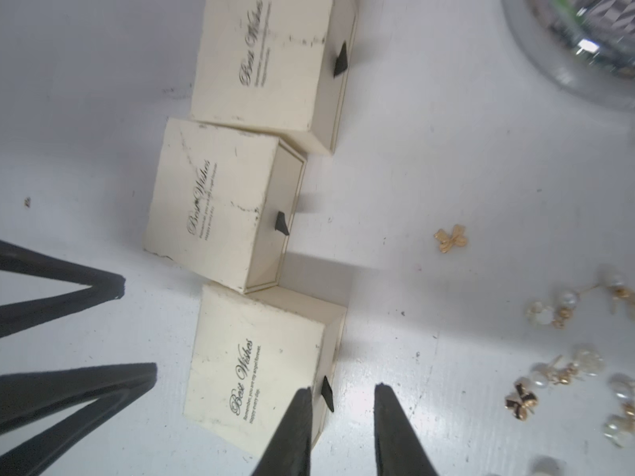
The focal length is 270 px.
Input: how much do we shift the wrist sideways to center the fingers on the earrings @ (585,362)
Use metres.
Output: Around 0.122 m to the right.
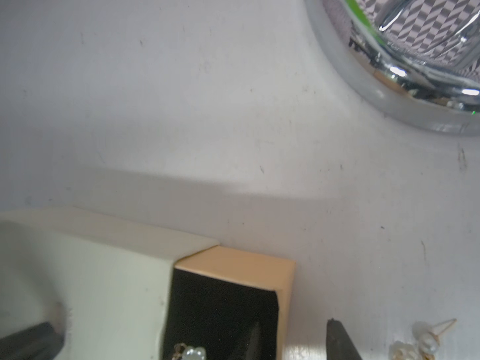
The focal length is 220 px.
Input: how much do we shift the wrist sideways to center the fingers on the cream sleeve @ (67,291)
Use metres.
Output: Around 0.085 m to the left.
